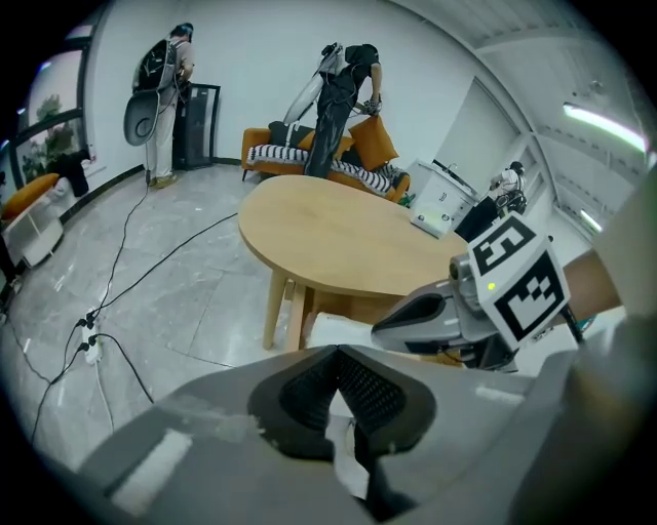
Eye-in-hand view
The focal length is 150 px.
> distance camera the orange sofa near x=253, y=139
108.3 cm
> What is the Euclidean distance between the packet near x=437, y=212 and the orange sofa near x=253, y=139?
157.4 cm
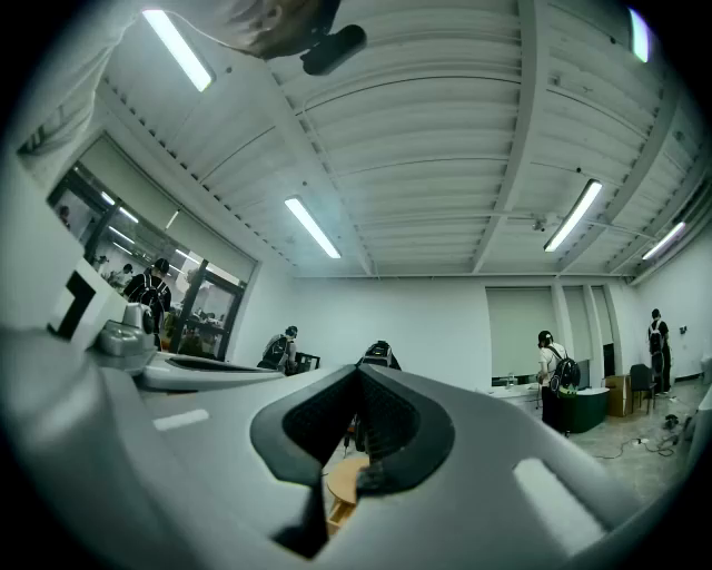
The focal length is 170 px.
> distance camera the point at x=502, y=196
130.4 cm
> What is the Euclidean distance between the point at x=237, y=203 and the point at x=245, y=180?
53.9 cm
